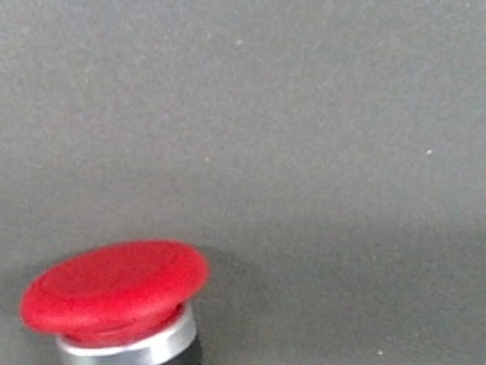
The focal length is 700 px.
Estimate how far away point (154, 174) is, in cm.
15.8
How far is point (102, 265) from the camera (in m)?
0.154
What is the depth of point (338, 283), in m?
0.166
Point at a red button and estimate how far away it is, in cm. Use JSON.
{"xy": [109, 296], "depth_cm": 14.0}
